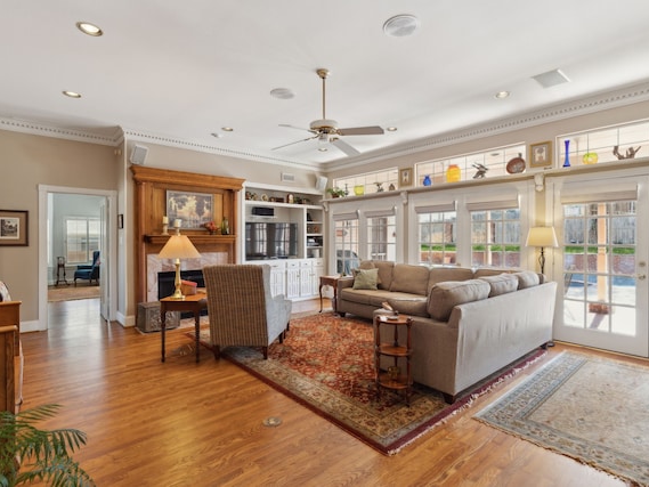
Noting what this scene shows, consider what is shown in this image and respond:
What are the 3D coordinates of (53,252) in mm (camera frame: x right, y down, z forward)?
(-7671, 258, 10026)

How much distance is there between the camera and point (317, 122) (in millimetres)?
3383

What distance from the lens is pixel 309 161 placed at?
24.3ft

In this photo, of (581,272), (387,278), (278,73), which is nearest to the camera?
(278,73)

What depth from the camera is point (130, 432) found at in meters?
2.38

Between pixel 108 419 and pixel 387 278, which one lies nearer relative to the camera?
pixel 108 419

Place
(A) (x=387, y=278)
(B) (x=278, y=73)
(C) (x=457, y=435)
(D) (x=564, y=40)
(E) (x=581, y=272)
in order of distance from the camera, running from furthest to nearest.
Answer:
(A) (x=387, y=278), (E) (x=581, y=272), (B) (x=278, y=73), (D) (x=564, y=40), (C) (x=457, y=435)

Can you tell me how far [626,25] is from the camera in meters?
2.70

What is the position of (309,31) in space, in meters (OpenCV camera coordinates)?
(-0.12, -1.66, 2.78)

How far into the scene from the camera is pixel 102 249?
5.83m

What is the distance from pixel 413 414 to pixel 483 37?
9.77ft

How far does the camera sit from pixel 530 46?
3.00m

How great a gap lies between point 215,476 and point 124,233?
425 centimetres

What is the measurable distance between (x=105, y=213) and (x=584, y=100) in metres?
6.81

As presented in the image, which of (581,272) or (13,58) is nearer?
(13,58)

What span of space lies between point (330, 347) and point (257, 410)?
5.00ft

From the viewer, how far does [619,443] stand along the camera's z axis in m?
2.25

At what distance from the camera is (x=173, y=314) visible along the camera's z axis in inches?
201

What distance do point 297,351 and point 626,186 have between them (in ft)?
13.2

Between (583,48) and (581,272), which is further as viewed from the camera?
(581,272)

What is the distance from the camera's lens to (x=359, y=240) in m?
7.01

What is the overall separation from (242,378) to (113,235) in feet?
12.2

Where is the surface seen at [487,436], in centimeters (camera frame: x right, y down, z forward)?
(107, 127, 234)
